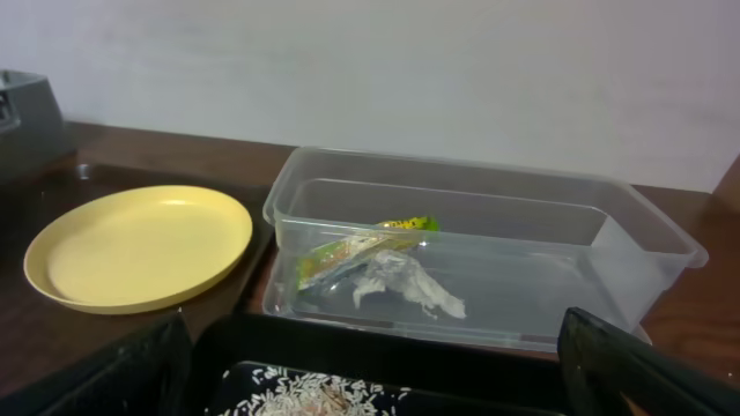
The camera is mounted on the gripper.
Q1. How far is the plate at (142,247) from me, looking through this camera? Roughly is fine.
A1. 36 centimeters

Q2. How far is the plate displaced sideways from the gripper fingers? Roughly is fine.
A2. left by 22 centimeters

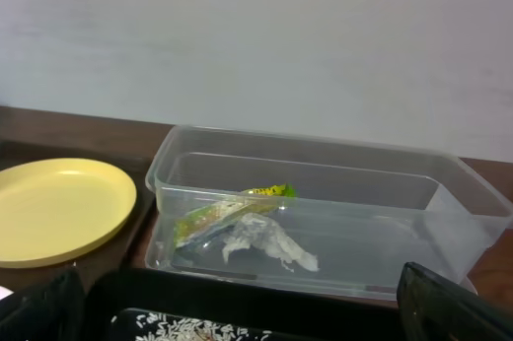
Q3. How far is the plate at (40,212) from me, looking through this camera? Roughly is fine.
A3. 36 centimeters

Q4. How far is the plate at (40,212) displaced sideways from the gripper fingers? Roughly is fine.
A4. left by 22 centimeters

